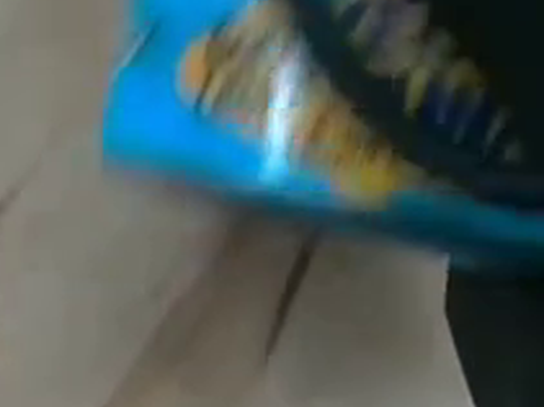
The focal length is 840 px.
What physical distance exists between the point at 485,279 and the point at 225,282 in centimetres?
6.5

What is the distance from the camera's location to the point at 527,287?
9.7cm

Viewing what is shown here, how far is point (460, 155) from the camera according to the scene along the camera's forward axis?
0.082 metres

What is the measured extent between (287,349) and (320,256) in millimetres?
20

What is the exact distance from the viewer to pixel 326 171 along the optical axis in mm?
92

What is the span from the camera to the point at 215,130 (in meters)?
0.096

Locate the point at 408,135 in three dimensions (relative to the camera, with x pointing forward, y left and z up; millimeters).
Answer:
(85, -13, 7)

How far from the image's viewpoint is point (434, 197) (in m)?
0.091

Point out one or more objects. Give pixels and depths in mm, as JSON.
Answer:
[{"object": "glossy blue can", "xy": [346, 127], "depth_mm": 91}]

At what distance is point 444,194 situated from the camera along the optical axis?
0.296 feet

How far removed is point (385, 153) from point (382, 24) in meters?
0.013

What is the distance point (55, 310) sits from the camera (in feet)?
0.486

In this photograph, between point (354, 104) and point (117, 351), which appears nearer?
point (354, 104)

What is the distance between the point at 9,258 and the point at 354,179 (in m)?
0.082

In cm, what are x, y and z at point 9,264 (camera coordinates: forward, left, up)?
(14.9, 4.8, -1.1)

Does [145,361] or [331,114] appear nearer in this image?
[331,114]

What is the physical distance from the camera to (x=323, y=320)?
16.2 cm
